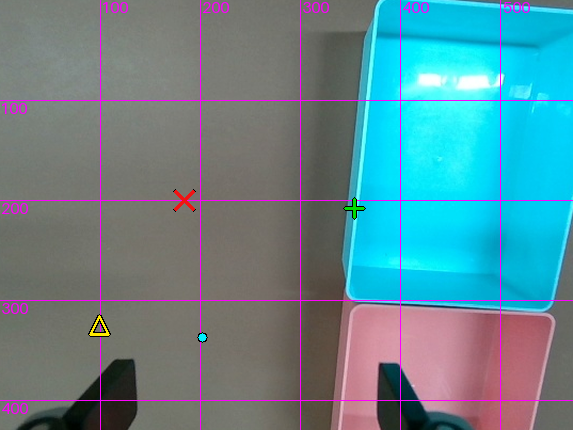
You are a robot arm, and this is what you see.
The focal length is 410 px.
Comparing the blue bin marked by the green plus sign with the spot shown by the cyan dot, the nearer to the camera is the blue bin marked by the green plus sign.
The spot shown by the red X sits 53.9 cm from the camera.
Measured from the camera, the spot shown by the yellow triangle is 57.1 cm away.
